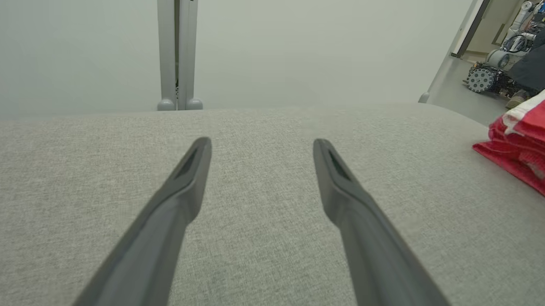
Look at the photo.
Range to point x=236, y=213?
(A) 18.8cm (B) 30.5cm (C) 49.5cm
Answer: A
Please determine whether point x=303, y=3 is closer to the camera than point x=231, y=209.
(A) Yes (B) No
Answer: B
What's the distance from my viewpoint to point x=185, y=285?
(A) 9.2cm (B) 14.2cm (C) 21.7cm
Answer: B
Compute the depth of point x=33, y=15 in camera coordinates.
(A) 80.3cm (B) 165.3cm (C) 39.0cm
Answer: C
Compute the depth of point x=381, y=38 in camera coordinates.
(A) 78.9cm (B) 37.5cm
Answer: A
Give me the depth of point x=231, y=18.
(A) 13.2cm (B) 54.9cm (C) 6.5cm (D) 26.9cm
Answer: B
